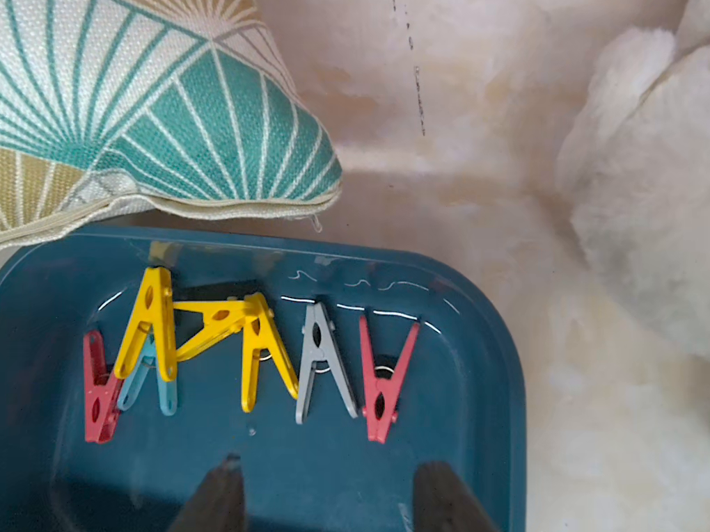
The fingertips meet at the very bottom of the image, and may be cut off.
- The teal clothespin near [144, 369], left or right of the fingertips, and how much?
(A) right by 102 millimetres
(B) left by 102 millimetres
- (B)
- Looking down the gripper's axis, how far ahead of the tips is the teal clothespin near [144, 369]?
(A) 141 millimetres
(B) 69 millimetres
(C) 34 millimetres
(D) 286 millimetres
- (A)
- How much more forward travel do the fingers need to be level with the grey clothespin near [320, 345]?
(A) 131 millimetres
(B) 60 millimetres
(C) 12 millimetres
(D) 27 millimetres
- (A)
